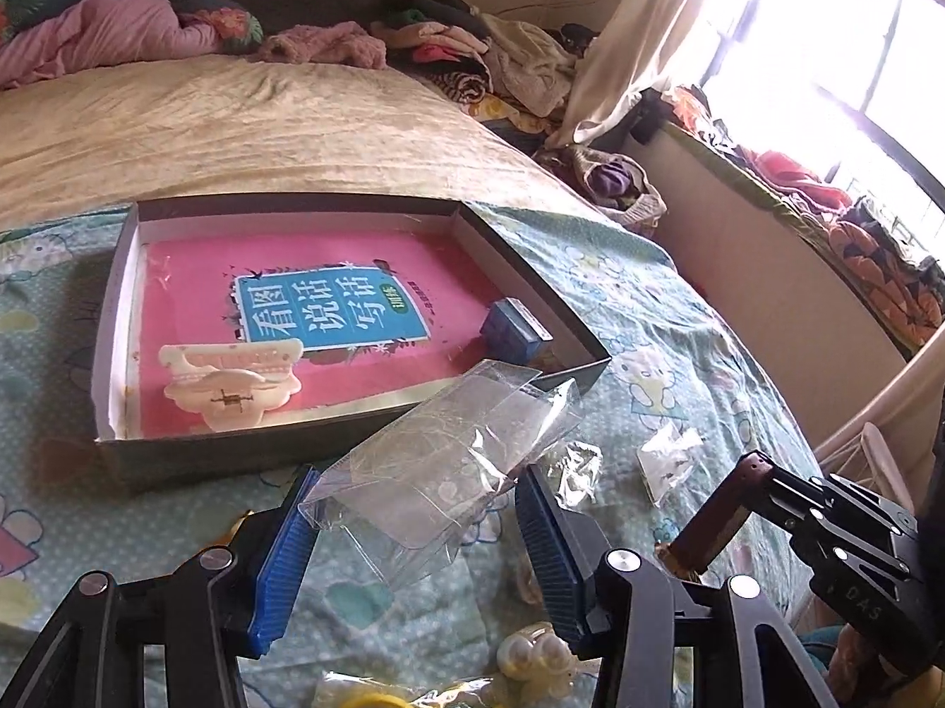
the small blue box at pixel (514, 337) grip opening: 45 mm.
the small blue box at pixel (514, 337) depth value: 282 mm.
